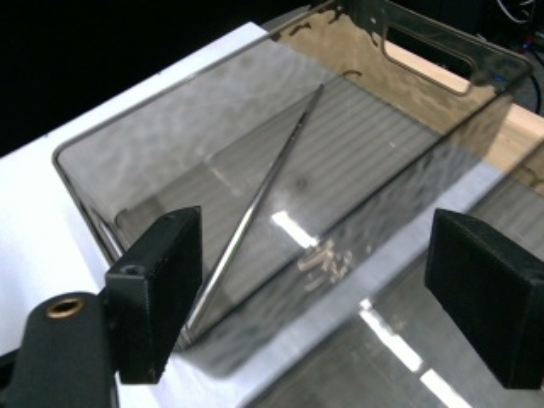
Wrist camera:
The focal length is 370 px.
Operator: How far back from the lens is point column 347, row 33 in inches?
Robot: 12.6 inches.
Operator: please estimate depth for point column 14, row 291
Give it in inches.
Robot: 10.3 inches.
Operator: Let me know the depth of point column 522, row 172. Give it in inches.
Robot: 8.2 inches.
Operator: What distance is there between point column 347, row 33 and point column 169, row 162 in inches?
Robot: 7.5 inches.
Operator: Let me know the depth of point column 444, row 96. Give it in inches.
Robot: 11.2 inches.
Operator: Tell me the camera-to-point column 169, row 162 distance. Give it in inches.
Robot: 11.2 inches.
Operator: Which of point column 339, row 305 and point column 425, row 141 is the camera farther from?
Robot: Point column 425, row 141.
